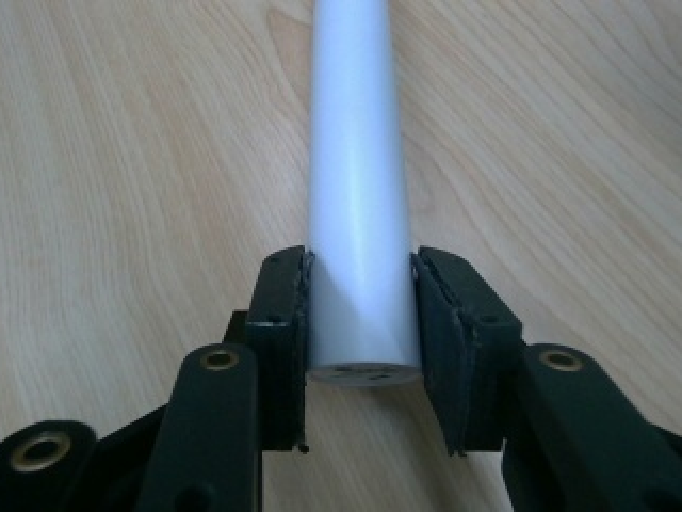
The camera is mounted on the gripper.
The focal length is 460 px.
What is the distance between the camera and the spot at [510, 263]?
12.5 cm.
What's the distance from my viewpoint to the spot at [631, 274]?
12.2 cm.
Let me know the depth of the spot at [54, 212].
14.1 cm.
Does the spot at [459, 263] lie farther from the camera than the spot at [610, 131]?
No.
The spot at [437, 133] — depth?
14.3 cm.
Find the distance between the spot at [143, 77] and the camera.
16.1 cm.
